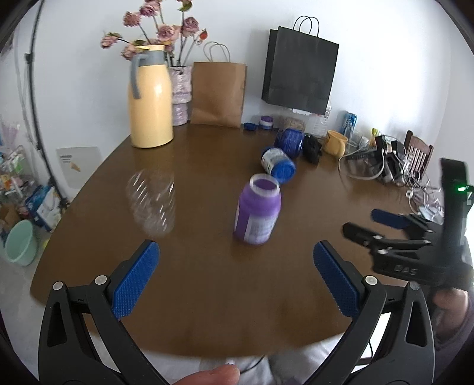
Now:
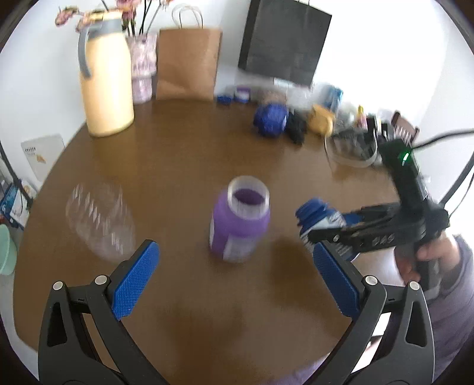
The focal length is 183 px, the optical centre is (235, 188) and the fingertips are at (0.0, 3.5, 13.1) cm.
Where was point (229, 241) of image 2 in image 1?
[250, 220]
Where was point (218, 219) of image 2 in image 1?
[242, 200]
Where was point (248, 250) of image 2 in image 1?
[265, 231]
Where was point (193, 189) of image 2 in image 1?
[223, 193]
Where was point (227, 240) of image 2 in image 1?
[248, 220]
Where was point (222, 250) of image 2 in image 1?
[244, 231]
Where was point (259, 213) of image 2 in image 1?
[272, 193]
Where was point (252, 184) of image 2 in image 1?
[268, 176]
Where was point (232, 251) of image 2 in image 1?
[252, 230]
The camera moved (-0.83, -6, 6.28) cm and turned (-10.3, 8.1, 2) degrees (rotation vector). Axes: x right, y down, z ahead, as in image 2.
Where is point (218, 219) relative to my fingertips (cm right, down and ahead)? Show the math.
Match in image 1: (242, 200)
Lens distortion: small
Without the rotation = (242, 200) rotated by (10.3, -8.1, -2) degrees = (216, 167)
Disparity in y = 167 − 219 = -52 px
Pixels from centre = 167 − 188 = -21 px
Depth = (focal length × move down − pixels from centre × move ahead) / disparity = (183 × (-6) − (-21) × 6.28) / (-52) = (-1098 − (-131.88)) / (-52) = -966.12 / (-52) = 18.6 cm
Right of the camera = (x − centre x) × depth / focal length = (218 − 235) × 18.6 / 183 = -1.7 cm
Down from the camera = (y − centre y) × depth / focal length = (219 − 188) × 18.6 / 183 = 3.2 cm
Offset = (right, down, depth) − fingertips = (-1.7, 3.2, 18.6) − (0.0, 3.5, 13.1) = (-1.7, -0.3, 5.5) cm
Would closing now pinch that exact spot? no
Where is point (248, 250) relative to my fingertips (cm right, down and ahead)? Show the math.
Match in image 1: (265, 231)
Lens distortion: small
Without the rotation = (265, 231) rotated by (10.3, -8.1, -2) degrees = (239, 196)
Disparity in y = 196 − 250 = -54 px
Pixels from centre = 196 − 188 = 8 px
Depth = (focal length × move down − pixels from centre × move ahead) / disparity = (183 × (-6) − 8 × 6.28) / (-54) = (-1098 − 50.24) / (-54) = -1148.24 / (-54) = 21.3 cm
Right of the camera ≈ 1.7 cm
Down from the camera ≈ 7.4 cm
Offset = (right, down, depth) − fingertips = (1.7, 7.4, 21.3) − (0.0, 3.5, 13.1) = (1.7, 3.9, 8.2) cm
Would closing now pinch that exact spot? no
